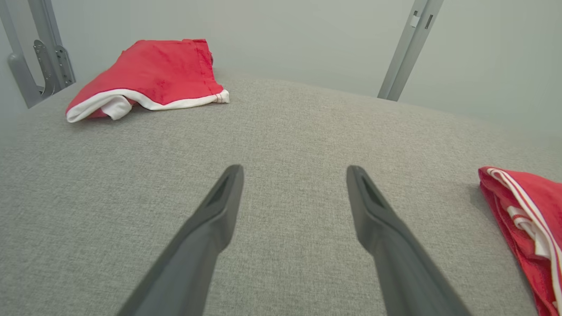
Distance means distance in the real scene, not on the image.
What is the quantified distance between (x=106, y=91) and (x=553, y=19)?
99.4 cm

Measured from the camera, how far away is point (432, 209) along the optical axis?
0.241 meters

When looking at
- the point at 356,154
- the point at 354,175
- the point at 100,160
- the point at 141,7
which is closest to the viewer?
the point at 354,175

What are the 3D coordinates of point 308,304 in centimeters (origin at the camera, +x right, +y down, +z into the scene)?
(1.8, 9.5, 16.4)

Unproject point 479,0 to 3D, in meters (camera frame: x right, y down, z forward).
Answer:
(0.492, -0.391, 0.604)

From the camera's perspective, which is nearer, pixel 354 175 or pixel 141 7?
pixel 354 175

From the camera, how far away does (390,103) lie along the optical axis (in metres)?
0.436

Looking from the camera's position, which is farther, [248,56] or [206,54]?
[248,56]

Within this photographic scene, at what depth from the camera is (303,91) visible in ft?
1.354

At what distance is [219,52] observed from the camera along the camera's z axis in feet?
2.339

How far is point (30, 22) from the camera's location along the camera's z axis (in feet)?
2.063

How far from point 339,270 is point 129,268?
141 mm

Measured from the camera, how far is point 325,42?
0.696m

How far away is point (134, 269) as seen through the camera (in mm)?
163

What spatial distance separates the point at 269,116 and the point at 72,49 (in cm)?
72.8

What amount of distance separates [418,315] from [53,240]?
0.216 m

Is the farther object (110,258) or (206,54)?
(206,54)

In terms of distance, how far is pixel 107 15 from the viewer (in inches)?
25.56

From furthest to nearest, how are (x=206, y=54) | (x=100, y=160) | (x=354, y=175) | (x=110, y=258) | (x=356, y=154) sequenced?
1. (x=206, y=54)
2. (x=356, y=154)
3. (x=100, y=160)
4. (x=110, y=258)
5. (x=354, y=175)

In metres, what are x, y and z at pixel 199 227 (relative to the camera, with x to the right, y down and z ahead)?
(-0.025, 0.021, 0.079)

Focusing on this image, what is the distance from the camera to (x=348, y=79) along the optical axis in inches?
29.97

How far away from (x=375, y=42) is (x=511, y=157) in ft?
1.533

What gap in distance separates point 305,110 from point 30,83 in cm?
75.2
